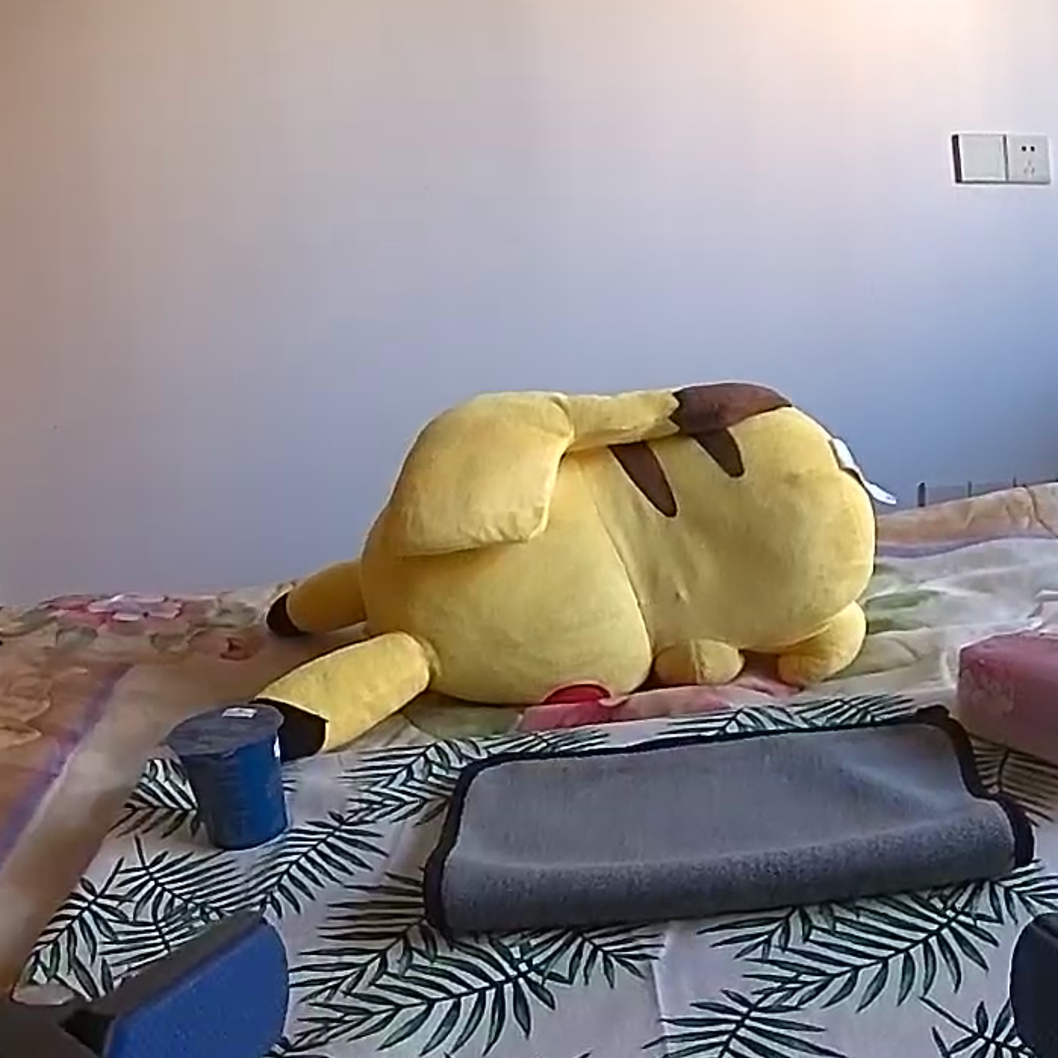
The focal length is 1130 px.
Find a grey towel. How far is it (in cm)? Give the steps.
Location: (684, 828)
Opposite edges: (432, 857), (984, 795)
Apparent span = sqrt((984 - 432)**2 + (857 - 795)**2) = 555 px
Physical span ~ 28.5 cm
Depth = focal length * physical span / apparent span = 1130 * 28.5 / 555 = 58.0 cm
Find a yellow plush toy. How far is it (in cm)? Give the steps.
Location: (550, 541)
Opposite edges: (537, 394), (578, 685)
Apparent span = sqrt((578 - 537)**2 + (685 - 394)**2) = 294 px
Physical span ~ 21.1 cm
Depth = focal length * physical span / apparent span = 1130 * 21.1 / 294 = 81.1 cm
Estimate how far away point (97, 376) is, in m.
1.666
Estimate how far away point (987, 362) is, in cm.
177.1
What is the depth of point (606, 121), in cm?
160.1
